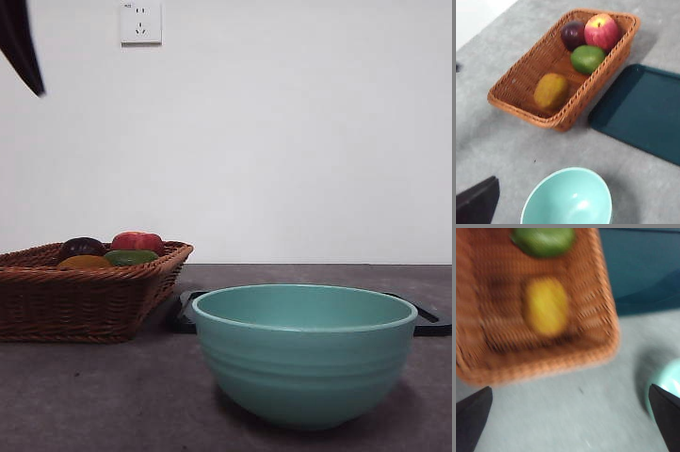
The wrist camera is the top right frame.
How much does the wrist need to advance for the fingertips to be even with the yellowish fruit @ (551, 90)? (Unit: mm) 388 millimeters along the approach axis.
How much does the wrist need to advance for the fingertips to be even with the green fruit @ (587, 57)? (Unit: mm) 420 millimeters along the approach axis.
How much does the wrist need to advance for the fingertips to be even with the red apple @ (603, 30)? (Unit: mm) 448 millimeters along the approach axis.
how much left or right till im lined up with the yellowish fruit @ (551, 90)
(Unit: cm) Looks like 9.2 centimeters to the left.
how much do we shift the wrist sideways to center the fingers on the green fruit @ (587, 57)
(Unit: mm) That's 28 millimeters to the left.
